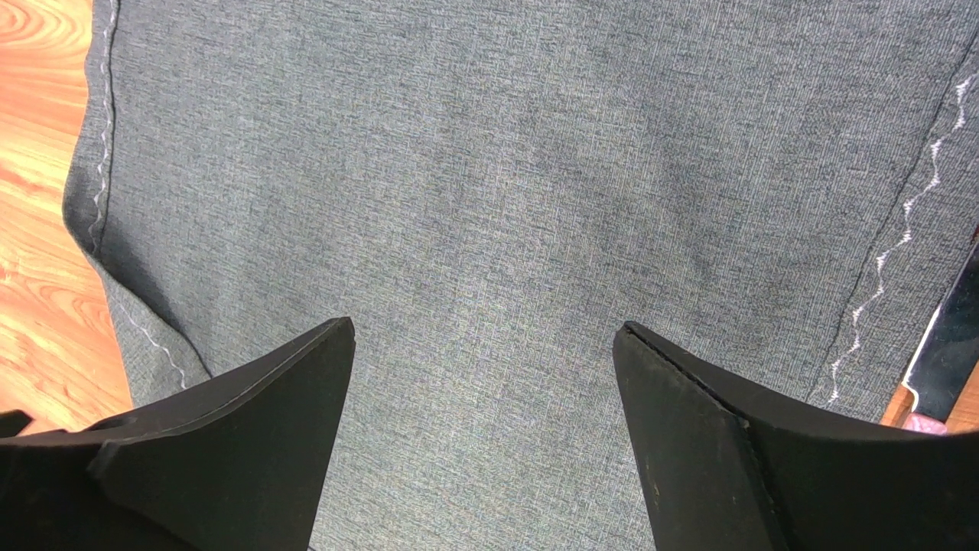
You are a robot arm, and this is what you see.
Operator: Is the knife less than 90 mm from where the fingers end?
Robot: Nope
